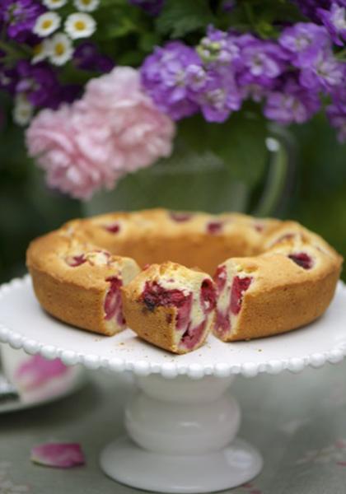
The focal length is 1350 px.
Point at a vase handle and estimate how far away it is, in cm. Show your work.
Location: (278, 173)
Opposite edges: (270, 215), (284, 129)
Apparent size = √((284 − 270)² + (215 − 129)²) = 87 px
True size ≈ 8.4 cm
Distance from the camera = focal length × true size / apparent size = 1350 × 8.4 / 87 = 130.3 cm
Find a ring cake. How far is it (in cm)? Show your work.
Location: (173, 283)
Opposite edges: (30, 271), (336, 278)
Apparent size = √((336 − 30)² + (278 − 271)²) = 306 px
True size ≈ 23.9 cm
Distance from the camera = focal length × true size / apparent size = 1350 × 23.9 / 306 = 105.4 cm
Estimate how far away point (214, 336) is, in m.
1.045
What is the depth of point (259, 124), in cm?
120.4
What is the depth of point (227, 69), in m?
1.114
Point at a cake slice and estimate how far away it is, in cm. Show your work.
Location: (170, 306)
Opposite edges: (123, 287), (212, 323)
Apparent size = √((212 − 123)² + (323 − 287)²) = 96 px
True size ≈ 7.1 cm
Distance from the camera = focal length × true size / apparent size = 1350 × 7.1 / 96 = 99.8 cm
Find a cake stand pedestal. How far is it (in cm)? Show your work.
Location: (181, 438)
Opposite edges: (104, 449), (247, 443)
Apparent size = √((247 − 104)² + (449 − 443)²) = 143 px
True size ≈ 11.7 cm
Distance from the camera = focal length × true size / apparent size = 1350 × 11.7 / 143 = 110.5 cm
